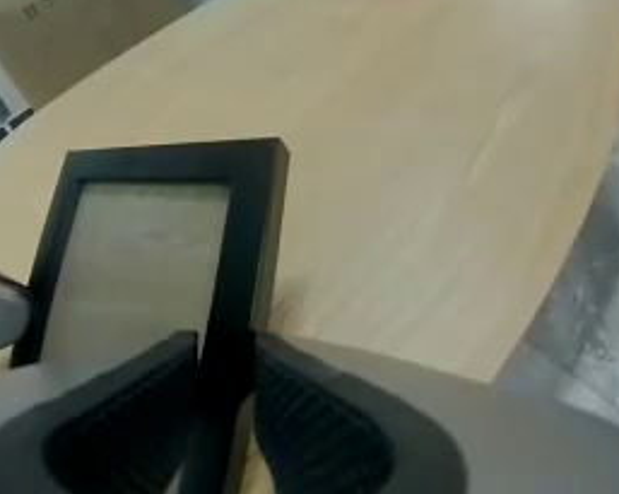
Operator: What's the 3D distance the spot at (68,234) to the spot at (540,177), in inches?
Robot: 8.2 in
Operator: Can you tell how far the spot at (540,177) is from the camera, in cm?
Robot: 16.6 cm
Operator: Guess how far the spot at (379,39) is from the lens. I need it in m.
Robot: 0.264 m
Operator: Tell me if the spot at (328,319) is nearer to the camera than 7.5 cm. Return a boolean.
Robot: false
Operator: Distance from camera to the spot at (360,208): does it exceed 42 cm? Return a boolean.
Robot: false
